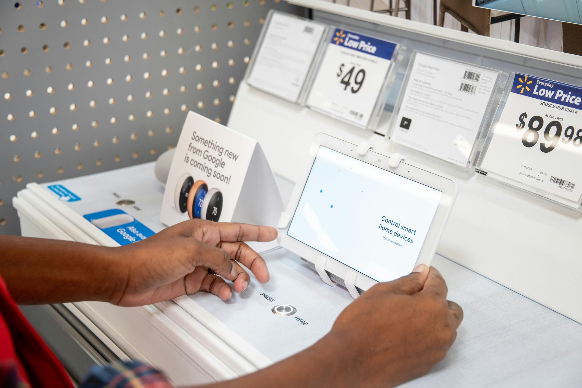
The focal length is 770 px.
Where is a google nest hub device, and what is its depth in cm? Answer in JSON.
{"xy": [365, 213], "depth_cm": 81.1}
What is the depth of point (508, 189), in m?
0.860
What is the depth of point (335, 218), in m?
0.830
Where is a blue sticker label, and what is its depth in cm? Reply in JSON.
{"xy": [120, 226], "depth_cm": 92.2}
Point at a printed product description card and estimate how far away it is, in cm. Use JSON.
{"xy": [443, 107], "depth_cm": 90.9}
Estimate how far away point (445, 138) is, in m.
0.902
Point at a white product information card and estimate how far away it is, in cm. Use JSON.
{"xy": [219, 178], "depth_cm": 88.6}
